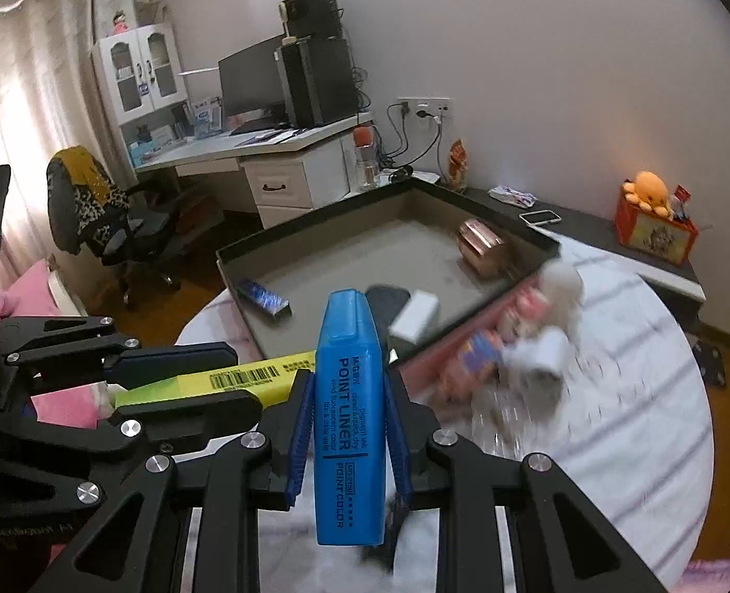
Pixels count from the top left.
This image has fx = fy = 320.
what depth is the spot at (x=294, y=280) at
14.1 in
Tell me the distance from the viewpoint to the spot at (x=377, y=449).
3.7 in
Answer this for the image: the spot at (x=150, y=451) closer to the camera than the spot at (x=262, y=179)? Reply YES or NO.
YES
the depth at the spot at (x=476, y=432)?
7.8 in
